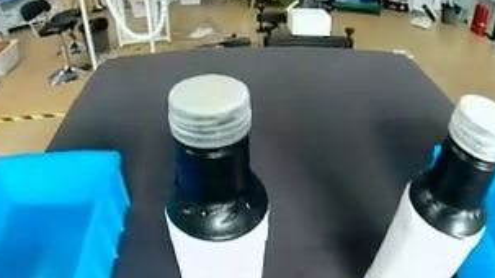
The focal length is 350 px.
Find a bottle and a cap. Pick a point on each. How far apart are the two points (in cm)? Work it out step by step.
Bottle: pixel (440, 216), depth ≈ 18.3 cm
Cap: pixel (208, 107), depth ≈ 15.0 cm
Offset in the image plane ≈ 14.4 cm
Depth offset = 18.3 - 15.0 = 3.3 cm
Straight-line distance = sqrt(offset in the image plane^2 + depth offset^2) = sqrt(14.4^2 + 3.3^2) = 14.8 cm
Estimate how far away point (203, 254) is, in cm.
19.5
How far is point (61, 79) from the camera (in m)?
2.244
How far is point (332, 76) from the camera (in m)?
0.600
